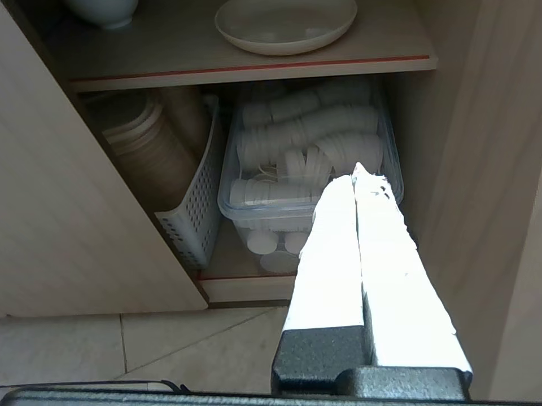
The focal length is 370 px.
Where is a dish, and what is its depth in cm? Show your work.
Pixel: (271, 27)
Opposite edges: (217, 27), (348, 27)
Apparent size = 348 − 217 = 131 px
Real size ≈ 18.6 cm
Distance from the camera = focal length × real size ÷ apparent size = 370 × 18.6 ÷ 131 = 52.5 cm
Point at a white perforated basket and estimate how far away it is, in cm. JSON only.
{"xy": [191, 221], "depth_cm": 67.2}
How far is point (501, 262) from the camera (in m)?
0.348
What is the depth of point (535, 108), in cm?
26.6
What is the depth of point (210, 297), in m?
0.744
